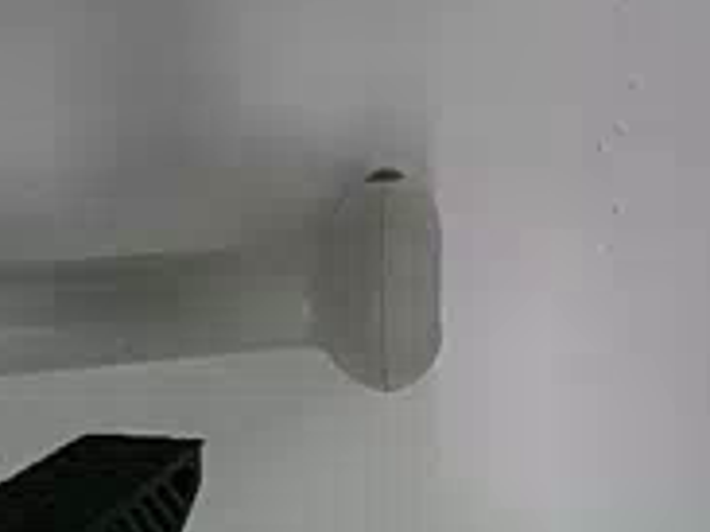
What's nearer the camera in this picture, pixel (207,273) or pixel (700,227)? Pixel (207,273)
Which of pixel (463,491) and pixel (145,281) is at the greater distance from the camera? Pixel (463,491)
Pixel (525,231) and pixel (36,149): which of them is farther from the lens? Pixel (525,231)
I'm checking: pixel (638,312) further than 60 cm from the camera? No
